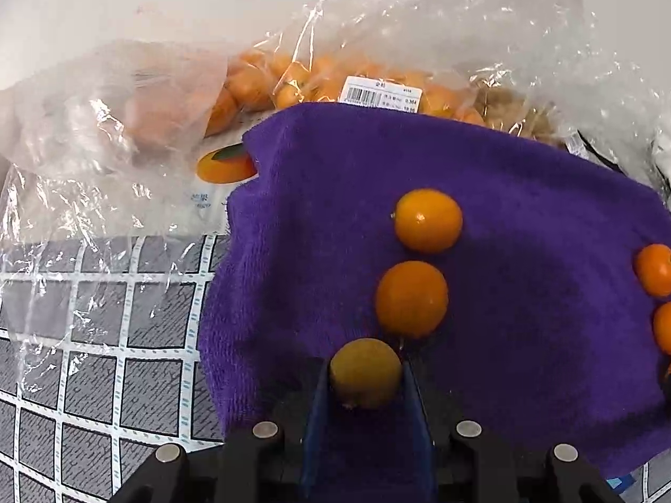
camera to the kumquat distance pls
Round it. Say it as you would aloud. Eleven centimetres.
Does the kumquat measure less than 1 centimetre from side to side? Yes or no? No.
